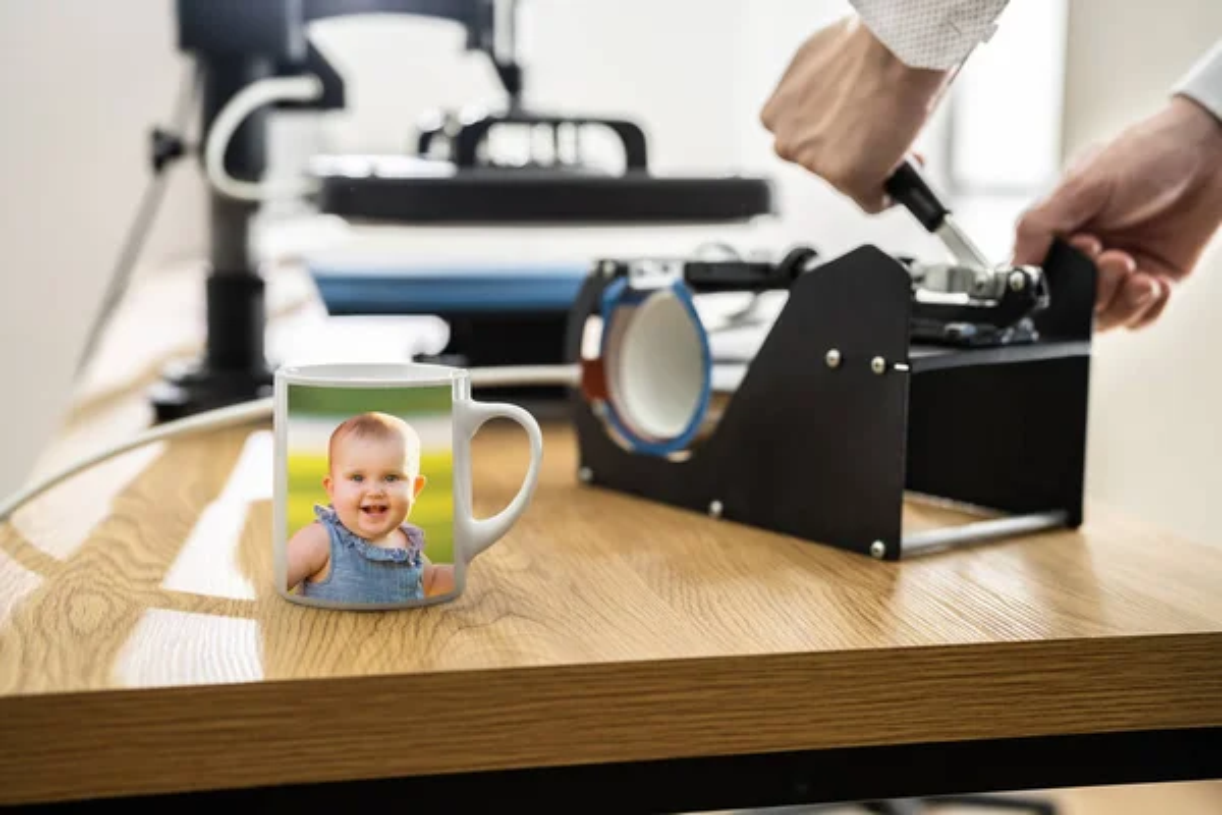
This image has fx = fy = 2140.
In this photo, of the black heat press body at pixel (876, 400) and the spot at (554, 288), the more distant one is the spot at (554, 288).
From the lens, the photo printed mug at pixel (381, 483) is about 0.93 m away.
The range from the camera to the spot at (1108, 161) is 1.14 m.
